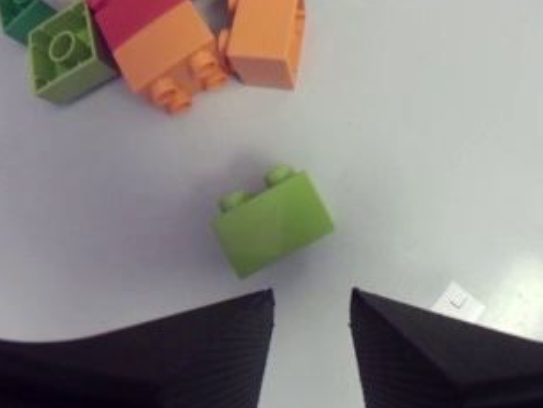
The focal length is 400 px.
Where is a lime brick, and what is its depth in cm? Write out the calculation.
Position in the image: (272, 223)
Edges: (221, 245), (317, 192)
Apparent size = √((317 − 221)² + (245 − 192)²) = 110 px
True size ≈ 3.1 cm
Depth = focal length × true size ÷ apparent size = 400 × 3.1 ÷ 110 = 11.3 cm
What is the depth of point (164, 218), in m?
0.144
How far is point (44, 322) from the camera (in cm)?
14.2
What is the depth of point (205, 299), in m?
0.142
